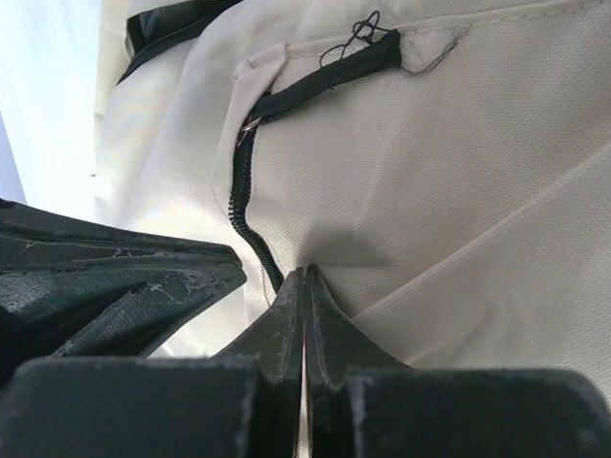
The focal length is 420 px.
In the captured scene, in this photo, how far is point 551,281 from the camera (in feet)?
0.328

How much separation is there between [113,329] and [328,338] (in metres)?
0.089

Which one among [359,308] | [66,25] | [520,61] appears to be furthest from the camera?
[66,25]

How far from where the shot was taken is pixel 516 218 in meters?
0.100

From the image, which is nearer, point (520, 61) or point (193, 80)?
point (520, 61)

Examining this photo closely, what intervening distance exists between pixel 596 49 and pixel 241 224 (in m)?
0.117

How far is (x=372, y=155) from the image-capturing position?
0.121 m

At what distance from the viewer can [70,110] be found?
16.09 inches

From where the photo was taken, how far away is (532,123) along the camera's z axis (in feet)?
0.313

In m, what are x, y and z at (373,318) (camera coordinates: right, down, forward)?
(0.021, 0.028, 0.128)

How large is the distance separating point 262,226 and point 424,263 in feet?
0.200

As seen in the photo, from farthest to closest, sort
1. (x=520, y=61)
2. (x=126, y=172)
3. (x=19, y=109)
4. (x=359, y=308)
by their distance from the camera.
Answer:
(x=19, y=109) → (x=126, y=172) → (x=359, y=308) → (x=520, y=61)

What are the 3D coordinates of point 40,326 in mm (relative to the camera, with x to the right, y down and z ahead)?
(-83, 31, 131)

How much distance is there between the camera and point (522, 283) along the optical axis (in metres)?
0.104

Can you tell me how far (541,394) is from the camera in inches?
1.24

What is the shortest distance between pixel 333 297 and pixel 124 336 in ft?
0.241

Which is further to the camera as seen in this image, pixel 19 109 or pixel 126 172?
pixel 19 109

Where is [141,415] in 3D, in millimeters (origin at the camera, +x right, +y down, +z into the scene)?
(-12, 14, 31)

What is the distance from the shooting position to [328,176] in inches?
5.16

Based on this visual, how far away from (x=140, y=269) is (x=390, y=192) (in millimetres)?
83

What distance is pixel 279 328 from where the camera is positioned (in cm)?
9.3

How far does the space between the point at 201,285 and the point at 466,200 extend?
9.4 centimetres

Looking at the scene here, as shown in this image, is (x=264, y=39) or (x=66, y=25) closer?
(x=264, y=39)
